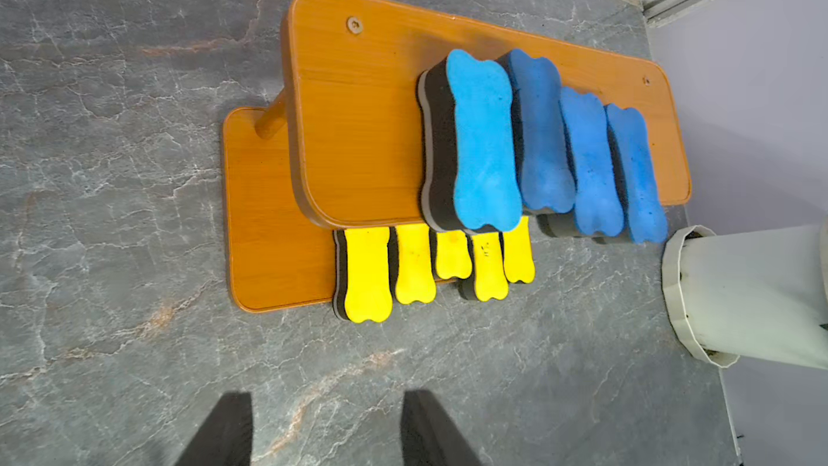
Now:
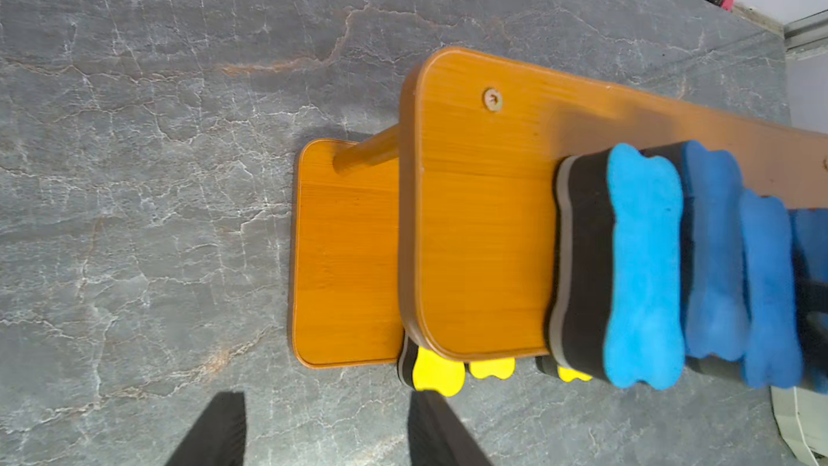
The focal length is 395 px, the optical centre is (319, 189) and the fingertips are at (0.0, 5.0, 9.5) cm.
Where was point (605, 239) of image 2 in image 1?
[449, 119]
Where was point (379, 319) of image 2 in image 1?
[312, 264]
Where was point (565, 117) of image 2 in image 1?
[419, 40]
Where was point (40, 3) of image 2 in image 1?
out of view
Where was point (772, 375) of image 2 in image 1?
[600, 225]
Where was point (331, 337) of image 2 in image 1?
[268, 283]
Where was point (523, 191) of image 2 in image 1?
[388, 97]
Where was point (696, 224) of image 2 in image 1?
[523, 109]
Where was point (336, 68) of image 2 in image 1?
[252, 46]
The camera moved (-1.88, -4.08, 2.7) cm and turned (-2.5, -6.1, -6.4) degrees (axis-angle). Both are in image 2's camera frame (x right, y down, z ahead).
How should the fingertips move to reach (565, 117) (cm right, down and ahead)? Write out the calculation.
Same point in image 1: (419, 40)
Lens distortion: small, but non-square pixels can throw off triangulation
Depth by eye ≈ 14.7 cm
Right of the camera ≈ 9.2 cm
Down from the camera ≈ -2.5 cm
Offset = (right, down, depth) - fingertips = (9.2, -2.5, 14.7) - (0.0, 5.0, 9.5) = (9.2, -7.5, 5.2) cm
Between the fingers? no
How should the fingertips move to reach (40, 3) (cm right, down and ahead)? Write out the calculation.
Same point in image 1: out of view, so can't triangulate
Depth by eye ≈ 21.9 cm
Right of the camera ≈ -15.5 cm
Down from the camera ≈ -9.7 cm
Offset = (right, down, depth) - fingertips = (-15.5, -9.7, 21.9) - (0.0, 5.0, 9.5) = (-15.5, -14.7, 12.4) cm
Between the fingers? no
